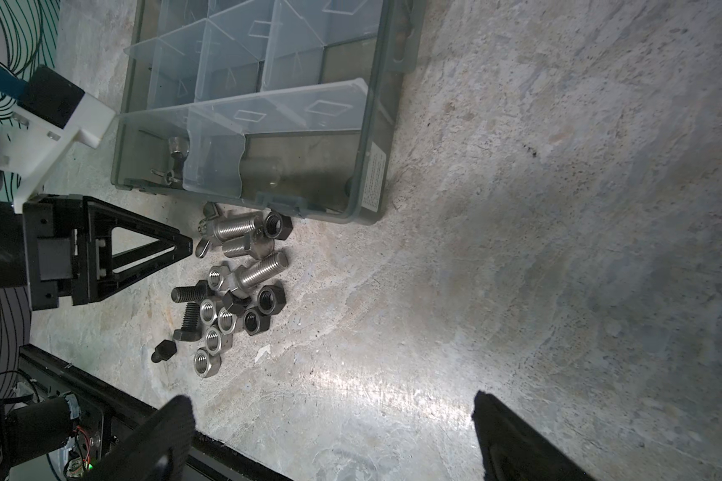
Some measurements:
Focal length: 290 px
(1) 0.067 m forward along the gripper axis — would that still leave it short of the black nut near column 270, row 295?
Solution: Yes.
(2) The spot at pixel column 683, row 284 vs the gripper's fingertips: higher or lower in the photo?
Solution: Higher.
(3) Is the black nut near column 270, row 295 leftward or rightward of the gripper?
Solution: left
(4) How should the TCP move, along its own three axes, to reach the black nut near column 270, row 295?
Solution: Left: 0.046 m, down: 0.052 m and forward: 0.135 m.
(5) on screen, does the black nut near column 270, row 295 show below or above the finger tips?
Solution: Above.
